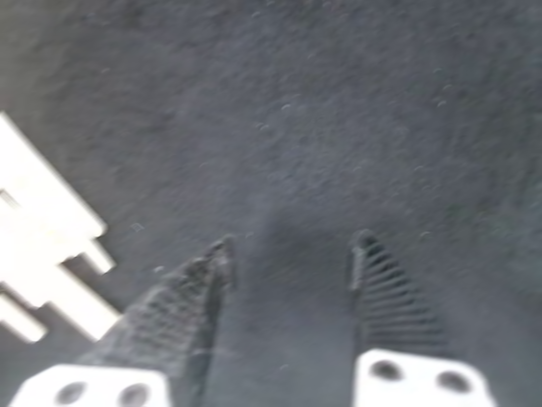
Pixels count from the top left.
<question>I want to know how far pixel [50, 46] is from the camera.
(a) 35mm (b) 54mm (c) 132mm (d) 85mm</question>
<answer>c</answer>
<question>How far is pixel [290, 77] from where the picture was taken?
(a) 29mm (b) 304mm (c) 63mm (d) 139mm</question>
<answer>d</answer>
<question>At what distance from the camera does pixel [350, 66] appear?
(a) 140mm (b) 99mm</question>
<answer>a</answer>
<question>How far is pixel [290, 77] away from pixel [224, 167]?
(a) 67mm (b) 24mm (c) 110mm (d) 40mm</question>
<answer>d</answer>
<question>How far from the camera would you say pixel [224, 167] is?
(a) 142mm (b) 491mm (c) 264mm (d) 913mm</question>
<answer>a</answer>
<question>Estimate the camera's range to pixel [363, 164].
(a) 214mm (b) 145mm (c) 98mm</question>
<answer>b</answer>
